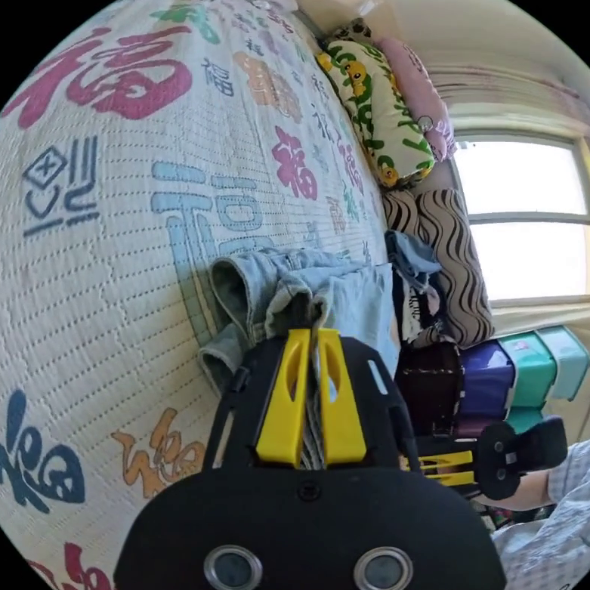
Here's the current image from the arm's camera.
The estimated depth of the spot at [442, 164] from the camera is 94.8 cm.
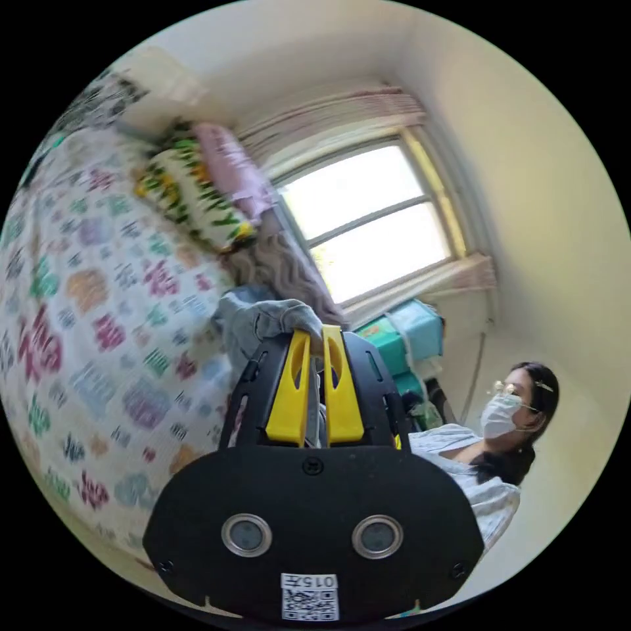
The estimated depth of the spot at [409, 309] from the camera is 123.4 cm.
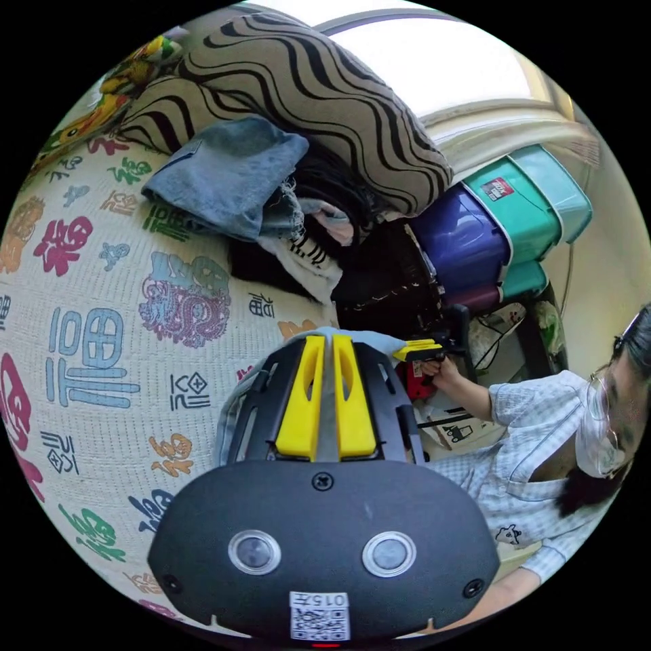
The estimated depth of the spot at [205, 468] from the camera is 18.1 cm.
